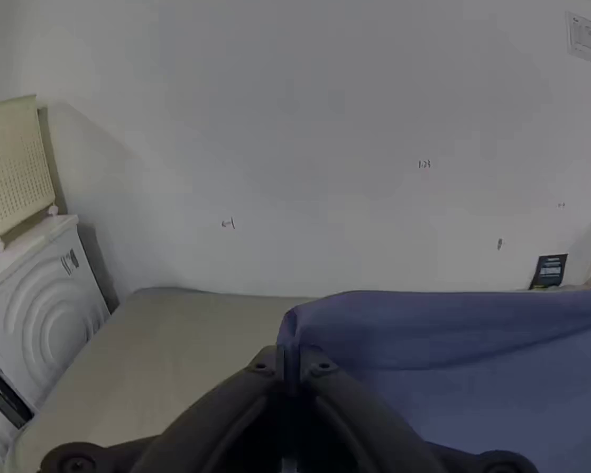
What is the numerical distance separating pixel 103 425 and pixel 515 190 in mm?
1415

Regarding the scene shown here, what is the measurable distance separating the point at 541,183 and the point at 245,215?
1054 mm

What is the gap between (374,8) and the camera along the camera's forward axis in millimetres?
660

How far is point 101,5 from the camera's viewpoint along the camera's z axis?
0.68 meters

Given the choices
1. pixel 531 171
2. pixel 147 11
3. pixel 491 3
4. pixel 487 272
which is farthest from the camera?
pixel 487 272

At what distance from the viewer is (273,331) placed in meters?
0.90

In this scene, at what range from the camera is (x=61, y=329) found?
0.82 m

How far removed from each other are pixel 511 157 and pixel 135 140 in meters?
1.27

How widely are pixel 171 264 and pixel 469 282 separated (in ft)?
3.77

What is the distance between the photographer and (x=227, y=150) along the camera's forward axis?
2.922 ft

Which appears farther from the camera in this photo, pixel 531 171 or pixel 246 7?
pixel 531 171

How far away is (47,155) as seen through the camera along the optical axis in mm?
934

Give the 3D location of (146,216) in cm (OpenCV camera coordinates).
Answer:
(-55.3, -7.0, 102.6)

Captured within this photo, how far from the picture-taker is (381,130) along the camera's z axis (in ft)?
2.69

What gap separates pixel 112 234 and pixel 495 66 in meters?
1.50

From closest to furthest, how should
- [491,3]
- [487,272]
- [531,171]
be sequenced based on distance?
[491,3]
[531,171]
[487,272]

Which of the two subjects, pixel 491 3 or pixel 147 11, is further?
pixel 147 11

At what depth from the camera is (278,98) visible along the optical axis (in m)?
0.81

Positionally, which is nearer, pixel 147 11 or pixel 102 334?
pixel 147 11

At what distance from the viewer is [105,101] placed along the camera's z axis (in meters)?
0.84

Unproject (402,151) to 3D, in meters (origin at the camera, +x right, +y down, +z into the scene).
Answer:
(0.320, -0.252, 0.838)

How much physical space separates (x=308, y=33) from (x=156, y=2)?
501mm

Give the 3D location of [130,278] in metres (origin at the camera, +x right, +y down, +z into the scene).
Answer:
(-0.714, 0.185, 1.168)
